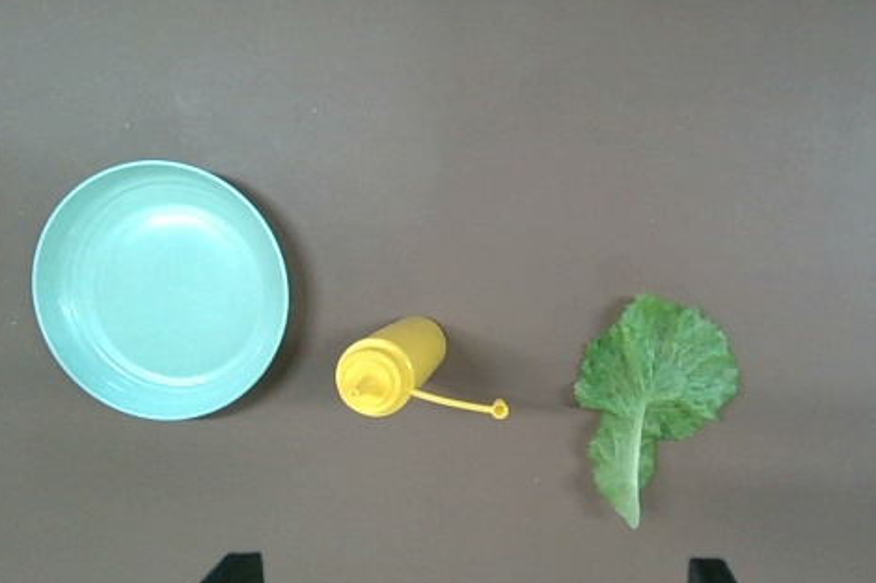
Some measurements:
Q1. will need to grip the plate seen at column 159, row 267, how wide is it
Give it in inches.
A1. 7.8 inches

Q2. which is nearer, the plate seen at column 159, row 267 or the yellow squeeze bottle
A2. the yellow squeeze bottle

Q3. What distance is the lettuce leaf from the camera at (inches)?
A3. 21.6 inches

